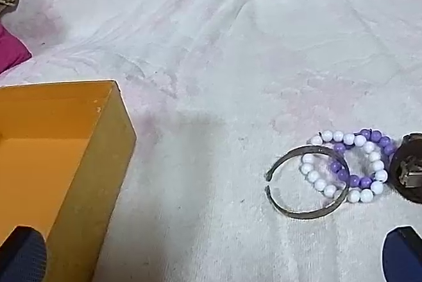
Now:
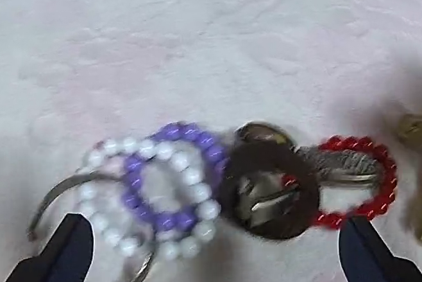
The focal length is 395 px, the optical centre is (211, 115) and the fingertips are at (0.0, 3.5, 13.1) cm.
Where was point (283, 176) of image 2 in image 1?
out of view
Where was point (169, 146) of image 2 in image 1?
[363, 138]
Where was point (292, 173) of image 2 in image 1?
out of view
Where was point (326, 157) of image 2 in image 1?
out of view
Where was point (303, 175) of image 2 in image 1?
out of view
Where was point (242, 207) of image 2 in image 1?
[402, 175]
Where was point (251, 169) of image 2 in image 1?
[410, 155]
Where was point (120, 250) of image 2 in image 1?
[324, 193]
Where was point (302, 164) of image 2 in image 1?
out of view
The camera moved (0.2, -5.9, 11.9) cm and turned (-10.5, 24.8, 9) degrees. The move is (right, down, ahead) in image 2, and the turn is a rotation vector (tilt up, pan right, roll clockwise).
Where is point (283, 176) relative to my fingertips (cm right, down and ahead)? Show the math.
Same point in image 1: out of view, so can't triangulate
Estimated depth ≈ 17.0 cm
Right of the camera = (x - centre x) * depth / focal length = (283 - 211) * 17.0 / 395 = 3.1 cm
Down from the camera = (y - centre y) * depth / focal length = (176 - 115) * 17.0 / 395 = 2.6 cm
Offset = (right, down, depth) - fingertips = (3.1, 2.6, 17.0) - (0.0, 3.5, 13.1) = (3.1, -0.9, 3.9) cm
If I closed now, would that point be between the fingertips? no
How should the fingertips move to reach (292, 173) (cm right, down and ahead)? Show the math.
Same point in image 1: out of view, so can't triangulate
Estimated depth ≈ 17.0 cm
Right of the camera = (x - centre x) * depth / focal length = (292 - 211) * 17.0 / 395 = 3.5 cm
Down from the camera = (y - centre y) * depth / focal length = (173 - 115) * 17.0 / 395 = 2.5 cm
Offset = (right, down, depth) - fingertips = (3.5, 2.5, 17.0) - (0.0, 3.5, 13.1) = (3.5, -1.0, 3.9) cm
If I closed now, would that point be between the fingertips? no
